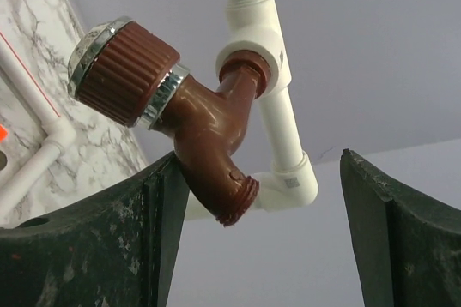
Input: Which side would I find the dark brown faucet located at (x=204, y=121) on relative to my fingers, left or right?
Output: That's left.
